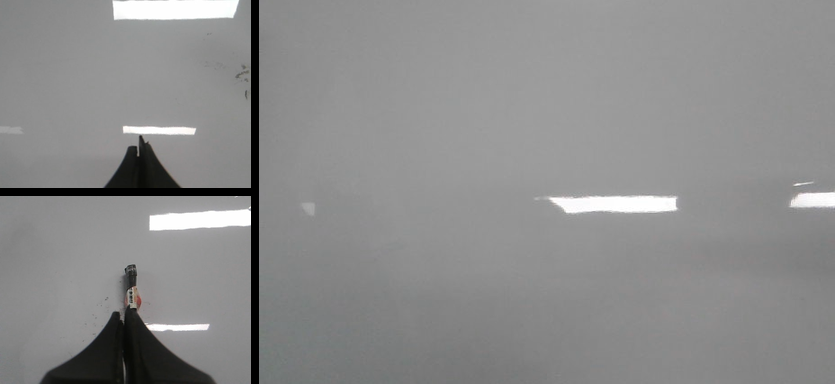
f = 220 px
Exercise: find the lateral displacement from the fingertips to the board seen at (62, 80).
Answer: left 126 mm
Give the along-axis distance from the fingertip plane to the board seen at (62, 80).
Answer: 251 mm
